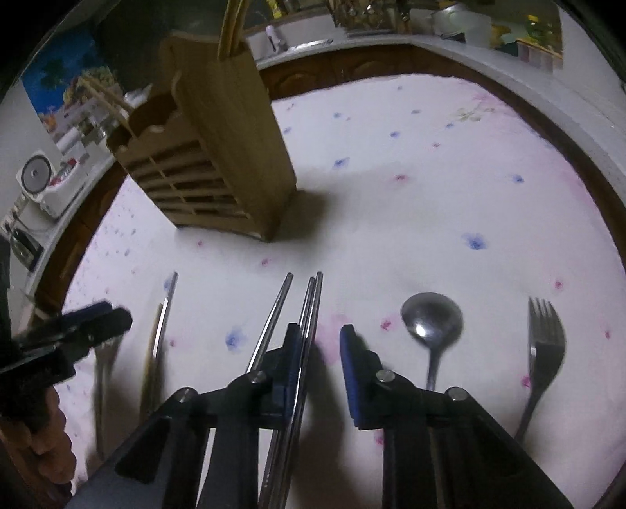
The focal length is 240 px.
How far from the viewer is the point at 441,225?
0.149 metres

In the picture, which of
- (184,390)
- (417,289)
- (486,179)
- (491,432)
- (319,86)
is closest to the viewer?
(491,432)

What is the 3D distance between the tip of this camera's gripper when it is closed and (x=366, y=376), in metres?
0.050

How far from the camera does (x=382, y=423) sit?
64mm

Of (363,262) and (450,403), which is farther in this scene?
(363,262)

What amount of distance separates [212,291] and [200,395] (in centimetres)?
11.0

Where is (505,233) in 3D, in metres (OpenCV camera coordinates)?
(0.131, -0.024, 0.130)

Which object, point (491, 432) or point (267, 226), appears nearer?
point (491, 432)

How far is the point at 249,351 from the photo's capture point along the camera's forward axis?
0.138m

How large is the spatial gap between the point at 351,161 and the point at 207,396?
0.214 m

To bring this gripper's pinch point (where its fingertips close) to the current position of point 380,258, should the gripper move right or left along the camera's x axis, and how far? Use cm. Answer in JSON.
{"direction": "right", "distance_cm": 3.8}

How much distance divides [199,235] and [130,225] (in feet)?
0.637

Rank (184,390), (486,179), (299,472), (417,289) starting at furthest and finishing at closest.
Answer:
(486,179)
(417,289)
(299,472)
(184,390)

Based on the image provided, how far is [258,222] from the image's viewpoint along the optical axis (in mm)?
170

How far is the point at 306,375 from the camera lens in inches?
4.82

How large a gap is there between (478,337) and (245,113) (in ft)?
0.626

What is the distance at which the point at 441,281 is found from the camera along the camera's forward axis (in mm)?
129

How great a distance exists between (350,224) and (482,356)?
12.3cm

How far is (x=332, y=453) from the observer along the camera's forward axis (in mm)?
96

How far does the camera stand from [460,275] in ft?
0.418

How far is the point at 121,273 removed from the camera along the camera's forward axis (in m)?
0.225

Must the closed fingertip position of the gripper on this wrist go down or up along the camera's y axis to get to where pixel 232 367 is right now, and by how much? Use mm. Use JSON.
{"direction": "down", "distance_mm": 25}

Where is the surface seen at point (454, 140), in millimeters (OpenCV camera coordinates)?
(141, -132, 195)

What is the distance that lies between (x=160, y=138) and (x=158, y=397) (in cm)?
18.2

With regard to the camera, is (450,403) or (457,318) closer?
(450,403)

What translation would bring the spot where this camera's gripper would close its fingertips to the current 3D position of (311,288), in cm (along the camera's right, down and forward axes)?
(-0.5, -2.4, 2.1)

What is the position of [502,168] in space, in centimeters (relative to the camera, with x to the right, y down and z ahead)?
(17.0, -9.2, 16.0)
